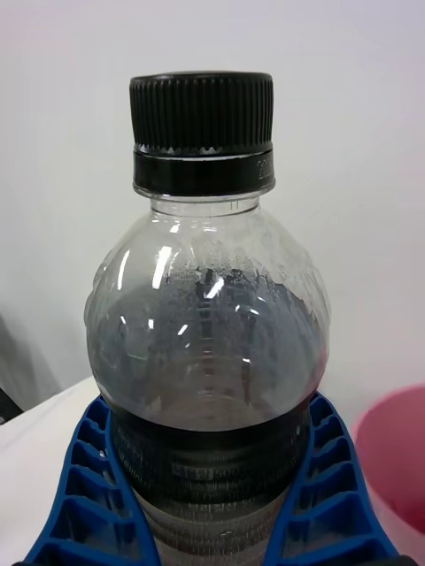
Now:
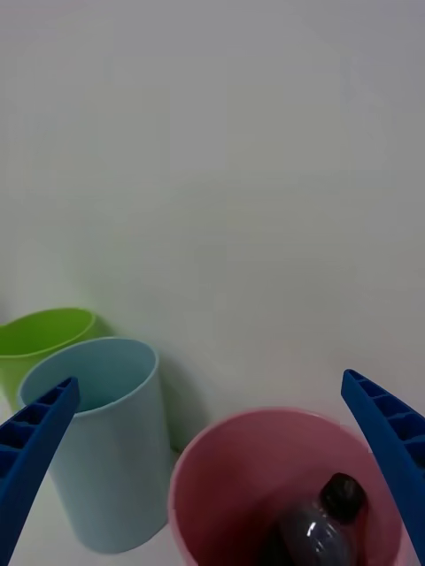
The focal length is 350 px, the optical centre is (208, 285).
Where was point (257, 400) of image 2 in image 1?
[390, 389]
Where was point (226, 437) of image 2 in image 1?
[382, 422]
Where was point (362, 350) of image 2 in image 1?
out of view
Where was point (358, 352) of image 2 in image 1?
out of view
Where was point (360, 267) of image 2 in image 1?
out of view
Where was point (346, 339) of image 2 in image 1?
out of view
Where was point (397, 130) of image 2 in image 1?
out of view
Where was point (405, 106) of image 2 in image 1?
out of view
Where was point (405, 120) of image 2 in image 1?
out of view
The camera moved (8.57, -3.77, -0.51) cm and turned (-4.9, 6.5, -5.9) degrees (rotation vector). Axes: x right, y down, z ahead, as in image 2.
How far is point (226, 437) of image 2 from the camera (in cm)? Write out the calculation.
In image 1: (382, 422)
Lens distortion: small
With the camera's turn undone = (382, 422) rotated by (4.9, -6.5, 5.9) degrees = (319, 397)
Shift in x = 319 - 226 = 93 px
Pixels from centre = 319 - 208 = 111 px
Depth = (focal length * move right - pixels from centre * move ahead) / shift = (350 * 8.57 - 111 * (-0.51)) / 93 = (2999.5 - (-56.61)) / 93 = 3056.11 / 93 = 32.9 cm
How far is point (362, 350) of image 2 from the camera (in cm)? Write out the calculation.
In image 1: out of view, so can't triangulate
Depth: about 29.3 cm
